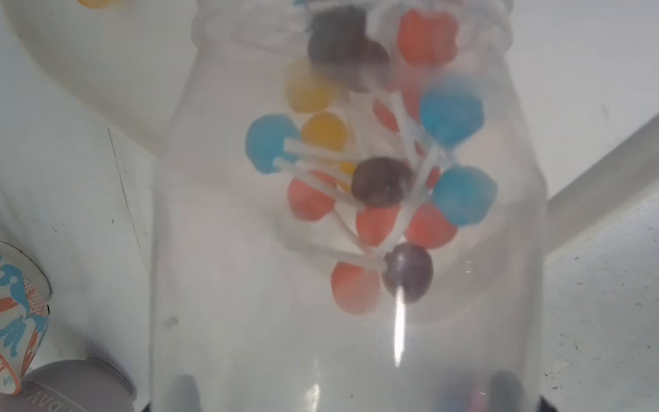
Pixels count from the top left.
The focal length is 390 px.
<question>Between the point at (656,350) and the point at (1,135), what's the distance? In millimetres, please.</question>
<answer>327 millimetres</answer>
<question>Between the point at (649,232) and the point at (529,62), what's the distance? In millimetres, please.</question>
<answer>71 millimetres</answer>
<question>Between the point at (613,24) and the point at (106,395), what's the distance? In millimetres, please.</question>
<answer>396 millimetres</answer>
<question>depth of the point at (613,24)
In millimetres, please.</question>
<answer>96 millimetres</answer>
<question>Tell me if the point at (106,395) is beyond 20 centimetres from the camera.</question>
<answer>Yes</answer>
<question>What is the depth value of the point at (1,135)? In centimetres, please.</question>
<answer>22.0 centimetres</answer>
